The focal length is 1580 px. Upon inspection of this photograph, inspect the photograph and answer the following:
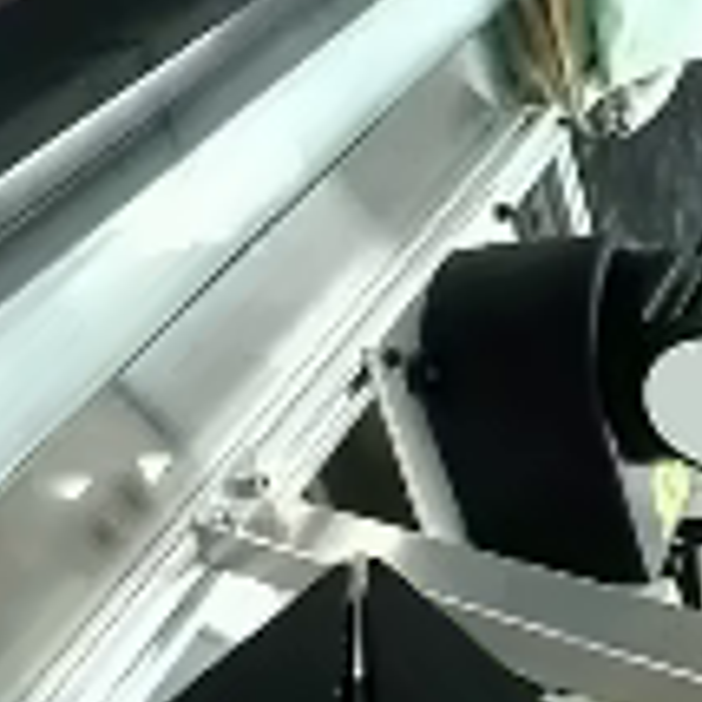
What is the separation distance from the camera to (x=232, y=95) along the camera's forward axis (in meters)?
0.542

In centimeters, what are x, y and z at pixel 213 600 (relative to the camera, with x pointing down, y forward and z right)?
(7.9, 49.7, -4.4)

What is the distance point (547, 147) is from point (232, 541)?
0.346 meters

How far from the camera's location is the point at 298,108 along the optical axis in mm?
576

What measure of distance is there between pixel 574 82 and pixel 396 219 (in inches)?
9.16

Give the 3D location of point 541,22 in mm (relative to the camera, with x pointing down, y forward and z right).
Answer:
(-167, 806, 97)

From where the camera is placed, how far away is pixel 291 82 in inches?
22.58

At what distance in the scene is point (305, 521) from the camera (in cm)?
48.4

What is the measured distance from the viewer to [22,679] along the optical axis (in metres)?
0.429

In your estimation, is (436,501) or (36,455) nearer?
(36,455)

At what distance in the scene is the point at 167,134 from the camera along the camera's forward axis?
0.506m

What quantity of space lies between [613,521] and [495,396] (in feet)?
0.220

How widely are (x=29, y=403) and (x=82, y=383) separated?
24 millimetres

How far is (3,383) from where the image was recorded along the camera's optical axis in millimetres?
430

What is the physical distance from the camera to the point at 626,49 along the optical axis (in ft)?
2.681

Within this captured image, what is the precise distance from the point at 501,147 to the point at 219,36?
230 mm

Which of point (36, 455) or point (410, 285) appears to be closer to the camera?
point (36, 455)

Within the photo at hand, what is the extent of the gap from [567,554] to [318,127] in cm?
19.4

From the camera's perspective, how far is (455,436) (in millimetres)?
613

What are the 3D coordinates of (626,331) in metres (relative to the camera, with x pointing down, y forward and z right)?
(-0.007, 0.579, 0.101)
